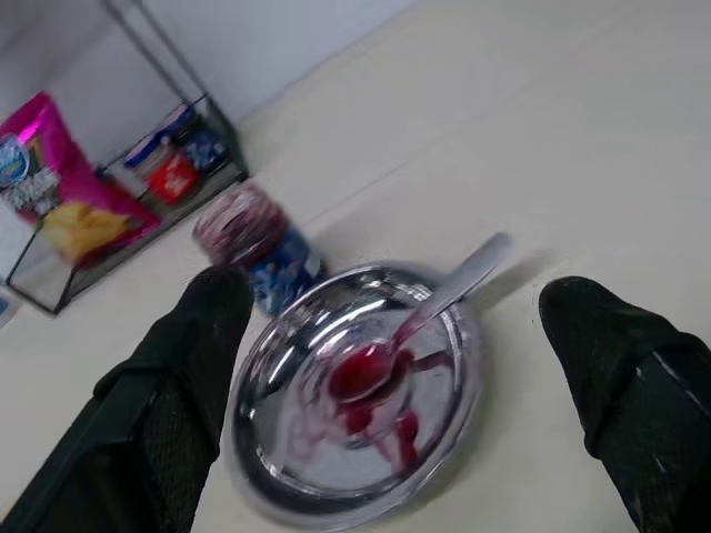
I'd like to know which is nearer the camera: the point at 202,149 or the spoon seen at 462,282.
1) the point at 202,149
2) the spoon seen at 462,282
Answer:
2) the spoon seen at 462,282
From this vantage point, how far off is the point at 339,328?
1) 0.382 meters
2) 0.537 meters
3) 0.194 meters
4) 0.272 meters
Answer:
4) 0.272 meters
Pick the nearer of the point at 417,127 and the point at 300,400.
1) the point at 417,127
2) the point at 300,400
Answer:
2) the point at 300,400
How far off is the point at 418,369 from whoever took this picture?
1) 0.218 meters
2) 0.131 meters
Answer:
1) 0.218 meters
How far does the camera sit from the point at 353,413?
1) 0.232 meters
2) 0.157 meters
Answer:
1) 0.232 meters
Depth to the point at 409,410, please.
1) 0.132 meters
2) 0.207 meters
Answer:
2) 0.207 meters
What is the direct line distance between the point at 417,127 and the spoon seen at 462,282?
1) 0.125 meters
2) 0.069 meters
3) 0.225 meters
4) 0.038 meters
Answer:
3) 0.225 meters
